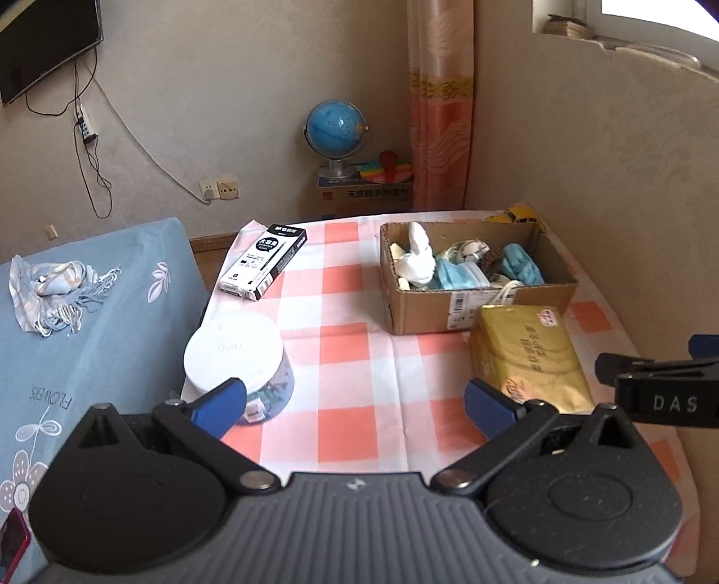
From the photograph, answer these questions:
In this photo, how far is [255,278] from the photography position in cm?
44.9

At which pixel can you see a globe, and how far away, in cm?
(335, 127), 100.0 cm

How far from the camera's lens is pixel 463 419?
303mm

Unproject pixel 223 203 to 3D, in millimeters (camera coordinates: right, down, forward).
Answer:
(-589, -441, 1360)

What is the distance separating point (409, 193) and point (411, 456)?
992 millimetres

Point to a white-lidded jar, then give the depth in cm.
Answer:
(236, 355), 29.2 cm

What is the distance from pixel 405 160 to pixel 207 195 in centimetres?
86.4

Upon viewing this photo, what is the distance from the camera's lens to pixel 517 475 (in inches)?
2.28

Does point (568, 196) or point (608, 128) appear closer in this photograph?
point (608, 128)

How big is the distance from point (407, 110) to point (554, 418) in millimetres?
1331

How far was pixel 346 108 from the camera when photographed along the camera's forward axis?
993 millimetres

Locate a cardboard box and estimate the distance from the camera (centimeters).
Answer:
(449,310), 35.3 centimeters

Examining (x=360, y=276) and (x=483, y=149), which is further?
(x=483, y=149)

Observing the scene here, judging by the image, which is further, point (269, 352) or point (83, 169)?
point (83, 169)

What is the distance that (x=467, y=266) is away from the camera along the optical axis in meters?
0.384

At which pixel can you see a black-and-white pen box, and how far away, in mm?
[265, 260], 476 mm

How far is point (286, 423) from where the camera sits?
1.034 ft

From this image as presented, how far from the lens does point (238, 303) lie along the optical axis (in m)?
0.444

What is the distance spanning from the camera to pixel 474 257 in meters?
0.397

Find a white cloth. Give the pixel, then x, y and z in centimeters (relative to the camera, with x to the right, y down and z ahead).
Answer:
(418, 260), at (7.3, -4.9, 38.5)

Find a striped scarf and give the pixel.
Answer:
(50, 288)

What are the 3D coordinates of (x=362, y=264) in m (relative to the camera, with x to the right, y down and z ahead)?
(0.009, -0.055, 0.484)

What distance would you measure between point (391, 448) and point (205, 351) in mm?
197
